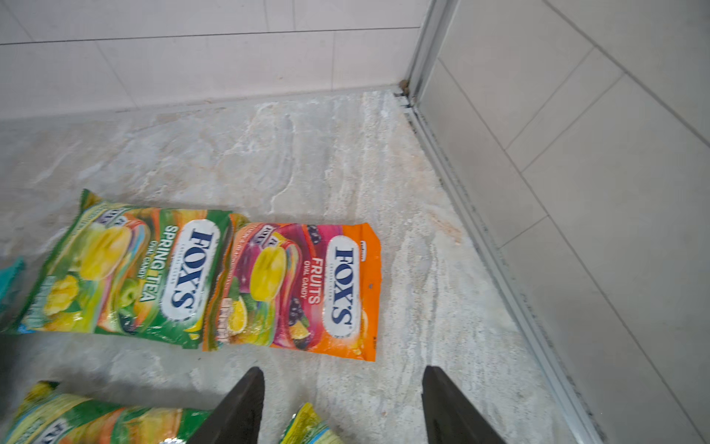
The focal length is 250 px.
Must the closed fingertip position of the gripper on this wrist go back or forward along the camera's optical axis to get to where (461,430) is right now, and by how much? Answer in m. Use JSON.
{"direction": "back", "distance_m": 0.031}

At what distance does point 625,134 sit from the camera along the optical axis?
0.221 metres

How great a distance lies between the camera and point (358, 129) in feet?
1.267

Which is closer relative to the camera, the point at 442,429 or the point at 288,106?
the point at 442,429

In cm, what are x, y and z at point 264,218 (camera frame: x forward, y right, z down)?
(30.4, -9.4, -2.4)

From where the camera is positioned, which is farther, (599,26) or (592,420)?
(592,420)

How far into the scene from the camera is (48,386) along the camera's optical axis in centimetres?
20.1

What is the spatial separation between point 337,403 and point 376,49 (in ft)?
1.559

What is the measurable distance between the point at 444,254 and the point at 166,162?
1.226 ft

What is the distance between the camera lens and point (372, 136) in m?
0.383

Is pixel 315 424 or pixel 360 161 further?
pixel 360 161

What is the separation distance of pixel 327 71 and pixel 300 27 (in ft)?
0.237

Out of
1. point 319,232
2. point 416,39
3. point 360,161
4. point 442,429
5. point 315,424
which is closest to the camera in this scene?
point 442,429

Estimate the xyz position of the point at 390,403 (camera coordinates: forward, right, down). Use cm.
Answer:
(23.6, 4.6, 14.5)

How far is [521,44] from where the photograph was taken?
287mm

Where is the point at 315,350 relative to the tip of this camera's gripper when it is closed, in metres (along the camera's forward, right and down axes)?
(0.133, -0.023, 0.044)

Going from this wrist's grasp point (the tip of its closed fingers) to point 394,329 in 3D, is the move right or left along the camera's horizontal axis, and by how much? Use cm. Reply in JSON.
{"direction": "right", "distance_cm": 5.6}

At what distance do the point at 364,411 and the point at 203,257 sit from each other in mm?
209

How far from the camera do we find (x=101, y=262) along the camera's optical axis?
0.747 feet

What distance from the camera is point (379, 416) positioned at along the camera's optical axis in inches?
9.08

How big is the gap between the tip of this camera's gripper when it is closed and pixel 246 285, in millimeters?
163

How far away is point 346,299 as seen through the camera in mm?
243

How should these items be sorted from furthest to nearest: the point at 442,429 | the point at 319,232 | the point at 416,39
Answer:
the point at 416,39 → the point at 319,232 → the point at 442,429

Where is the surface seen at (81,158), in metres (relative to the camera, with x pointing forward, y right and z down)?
(0.315, -0.328, -0.097)

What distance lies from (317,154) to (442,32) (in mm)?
269

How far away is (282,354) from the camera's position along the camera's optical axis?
0.801 ft

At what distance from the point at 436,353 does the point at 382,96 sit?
381mm
